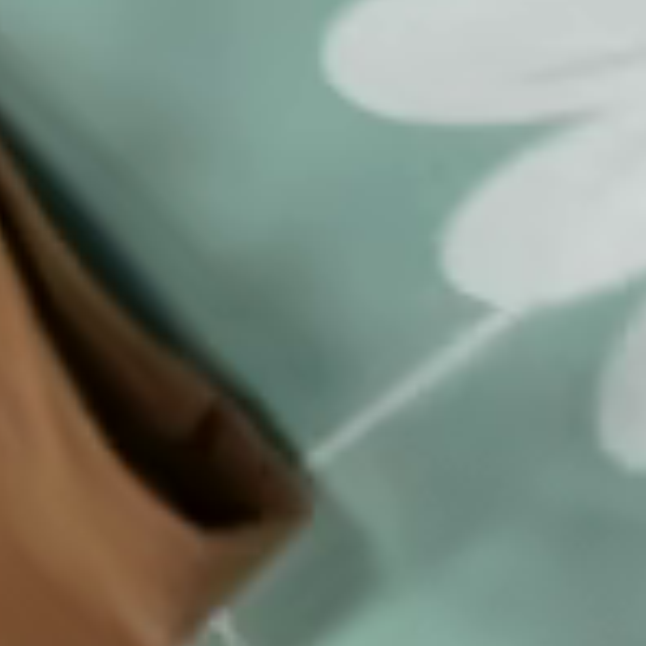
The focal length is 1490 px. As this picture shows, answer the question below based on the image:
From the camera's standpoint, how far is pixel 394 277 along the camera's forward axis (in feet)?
0.538

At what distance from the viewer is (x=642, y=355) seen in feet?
0.495

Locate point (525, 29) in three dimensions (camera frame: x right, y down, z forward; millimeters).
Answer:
(18, -27, 141)

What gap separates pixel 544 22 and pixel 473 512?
0.061 meters

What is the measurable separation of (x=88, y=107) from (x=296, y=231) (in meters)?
0.031

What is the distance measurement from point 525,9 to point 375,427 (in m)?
0.057

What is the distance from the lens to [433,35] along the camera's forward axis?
146 mm

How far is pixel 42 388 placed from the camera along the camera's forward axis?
0.630 ft

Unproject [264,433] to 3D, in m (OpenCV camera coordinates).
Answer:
(-0.007, 0.014, 0.189)

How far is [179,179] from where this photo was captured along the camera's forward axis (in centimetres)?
17.5

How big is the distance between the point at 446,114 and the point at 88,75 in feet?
0.157

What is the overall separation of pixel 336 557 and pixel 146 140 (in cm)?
5.9

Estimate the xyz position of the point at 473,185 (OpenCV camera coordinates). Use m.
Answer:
(0.015, -0.014, 0.152)

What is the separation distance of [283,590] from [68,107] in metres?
0.071

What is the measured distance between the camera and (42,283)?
18.8 centimetres

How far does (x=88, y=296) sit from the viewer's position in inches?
7.26

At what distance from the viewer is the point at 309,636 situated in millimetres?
205

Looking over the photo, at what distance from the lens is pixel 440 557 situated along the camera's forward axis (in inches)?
7.18
